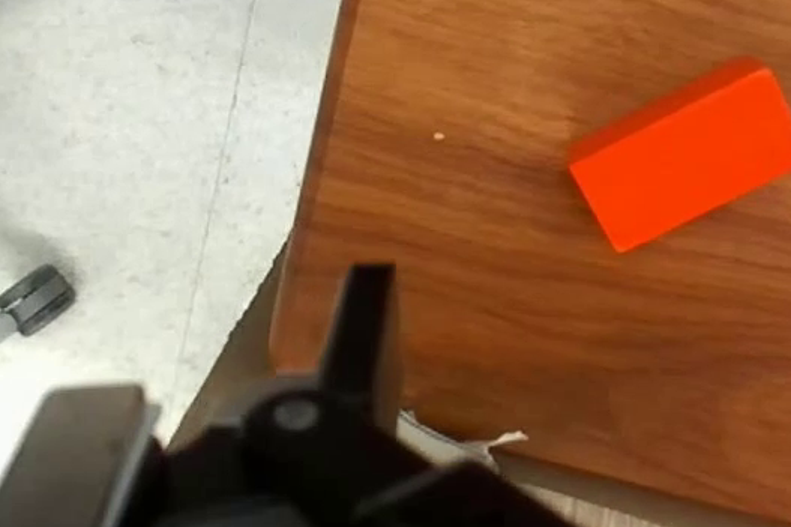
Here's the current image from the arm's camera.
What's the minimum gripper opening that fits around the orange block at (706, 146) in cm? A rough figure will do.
About 3 cm.

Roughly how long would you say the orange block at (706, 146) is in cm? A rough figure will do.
About 6 cm.

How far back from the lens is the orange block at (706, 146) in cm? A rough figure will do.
About 30 cm.

